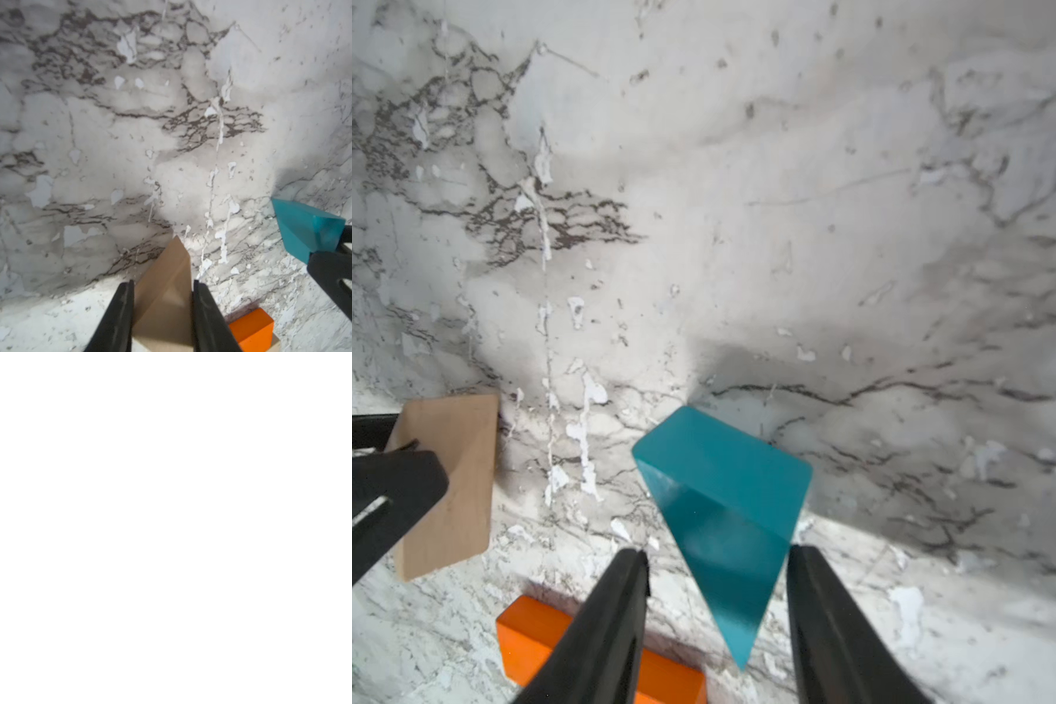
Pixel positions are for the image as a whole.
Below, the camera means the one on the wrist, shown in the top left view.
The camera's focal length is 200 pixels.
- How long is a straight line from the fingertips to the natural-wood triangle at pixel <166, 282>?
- Around 1.7 cm, I'd say.
